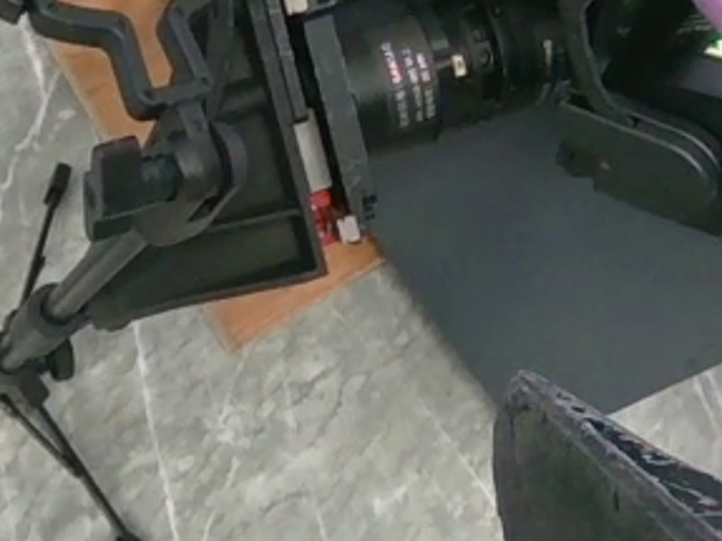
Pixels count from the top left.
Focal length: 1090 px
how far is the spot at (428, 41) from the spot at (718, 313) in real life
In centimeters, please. About 22.1 centimeters
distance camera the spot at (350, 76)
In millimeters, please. About 358 millimeters
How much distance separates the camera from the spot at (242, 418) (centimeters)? About 54.6 centimeters
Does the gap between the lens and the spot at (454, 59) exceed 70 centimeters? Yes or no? No
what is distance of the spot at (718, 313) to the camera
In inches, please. About 20.2 inches
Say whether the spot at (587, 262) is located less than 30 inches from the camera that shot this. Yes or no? Yes
